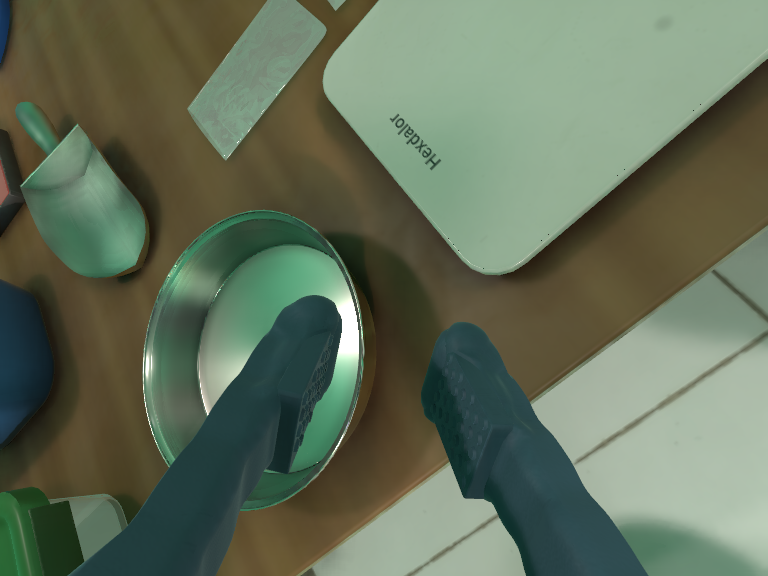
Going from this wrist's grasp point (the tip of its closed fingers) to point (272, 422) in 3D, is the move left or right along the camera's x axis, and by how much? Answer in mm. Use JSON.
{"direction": "left", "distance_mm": 21}

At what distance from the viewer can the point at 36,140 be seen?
405 millimetres

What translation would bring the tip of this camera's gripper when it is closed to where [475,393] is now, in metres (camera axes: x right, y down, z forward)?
(0.021, 0.005, -0.027)

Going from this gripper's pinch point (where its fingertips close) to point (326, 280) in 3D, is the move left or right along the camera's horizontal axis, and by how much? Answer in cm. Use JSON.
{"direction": "left", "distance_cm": 3.1}

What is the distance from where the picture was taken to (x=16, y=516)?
26.6 cm

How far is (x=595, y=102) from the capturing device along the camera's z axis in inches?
7.72

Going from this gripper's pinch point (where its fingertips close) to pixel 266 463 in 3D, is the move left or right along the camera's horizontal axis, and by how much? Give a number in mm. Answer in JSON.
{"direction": "left", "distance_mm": 24}

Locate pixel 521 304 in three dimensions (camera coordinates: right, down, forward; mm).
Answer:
(63, 8, 216)

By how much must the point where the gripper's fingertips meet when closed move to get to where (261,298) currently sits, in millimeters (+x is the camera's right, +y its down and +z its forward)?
(-72, -13, 143)

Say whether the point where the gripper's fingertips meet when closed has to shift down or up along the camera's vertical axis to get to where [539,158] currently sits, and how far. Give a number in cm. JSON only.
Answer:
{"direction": "up", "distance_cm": 7.5}

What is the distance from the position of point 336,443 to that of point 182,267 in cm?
14.3

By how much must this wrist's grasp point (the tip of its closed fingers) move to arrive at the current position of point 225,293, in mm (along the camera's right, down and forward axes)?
(-98, -16, 158)

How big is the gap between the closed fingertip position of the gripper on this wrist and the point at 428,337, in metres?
0.103

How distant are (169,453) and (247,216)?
0.443 feet

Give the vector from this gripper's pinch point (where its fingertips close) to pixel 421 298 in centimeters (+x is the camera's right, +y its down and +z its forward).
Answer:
(2.0, -1.4, 10.6)

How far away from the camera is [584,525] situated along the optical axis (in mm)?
80

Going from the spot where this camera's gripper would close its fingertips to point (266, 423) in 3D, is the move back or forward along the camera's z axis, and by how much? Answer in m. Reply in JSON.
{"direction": "back", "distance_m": 0.046}

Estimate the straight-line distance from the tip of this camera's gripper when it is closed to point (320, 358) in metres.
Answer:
0.029

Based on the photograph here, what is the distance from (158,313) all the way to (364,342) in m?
0.144

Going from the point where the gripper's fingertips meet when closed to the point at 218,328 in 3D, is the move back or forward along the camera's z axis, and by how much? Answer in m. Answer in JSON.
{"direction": "forward", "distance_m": 0.156}
